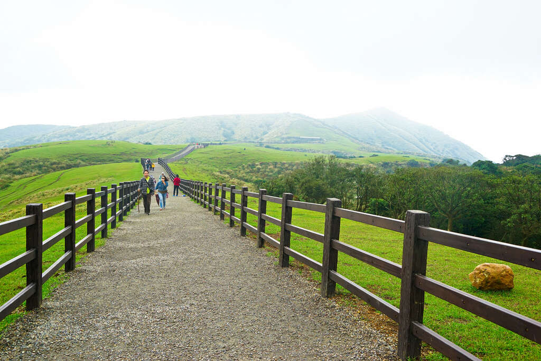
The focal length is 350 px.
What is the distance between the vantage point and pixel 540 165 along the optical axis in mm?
66438

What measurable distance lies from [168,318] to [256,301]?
55.7 inches

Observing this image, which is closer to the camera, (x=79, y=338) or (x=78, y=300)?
(x=79, y=338)

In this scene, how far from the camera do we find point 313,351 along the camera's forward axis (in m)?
3.88

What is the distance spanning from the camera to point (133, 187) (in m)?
19.5

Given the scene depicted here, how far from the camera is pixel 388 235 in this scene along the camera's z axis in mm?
15516

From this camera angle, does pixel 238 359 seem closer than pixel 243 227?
Yes

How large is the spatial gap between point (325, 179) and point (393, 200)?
67.7 feet

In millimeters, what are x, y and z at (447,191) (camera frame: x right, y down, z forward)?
(19119, 1197, 37312)

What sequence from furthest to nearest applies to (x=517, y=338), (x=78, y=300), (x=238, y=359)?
(x=78, y=300), (x=517, y=338), (x=238, y=359)

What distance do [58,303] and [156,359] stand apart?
8.38 feet

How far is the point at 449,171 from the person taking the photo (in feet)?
137

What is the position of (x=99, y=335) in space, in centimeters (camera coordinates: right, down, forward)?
(-209, 189, 421)

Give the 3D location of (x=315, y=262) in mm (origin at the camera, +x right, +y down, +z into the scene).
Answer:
(801, 1462, 6137)

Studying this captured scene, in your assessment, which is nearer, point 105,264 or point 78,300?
point 78,300

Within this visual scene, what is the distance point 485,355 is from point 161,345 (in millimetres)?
3764

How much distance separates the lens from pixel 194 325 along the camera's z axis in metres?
4.54

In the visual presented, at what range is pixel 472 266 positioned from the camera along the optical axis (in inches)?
392

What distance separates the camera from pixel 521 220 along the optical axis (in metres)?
30.8

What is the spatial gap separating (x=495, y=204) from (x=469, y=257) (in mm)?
29445

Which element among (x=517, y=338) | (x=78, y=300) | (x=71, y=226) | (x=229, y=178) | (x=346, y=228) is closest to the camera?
(x=517, y=338)

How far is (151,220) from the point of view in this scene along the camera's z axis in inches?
607

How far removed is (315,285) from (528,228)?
31901 millimetres
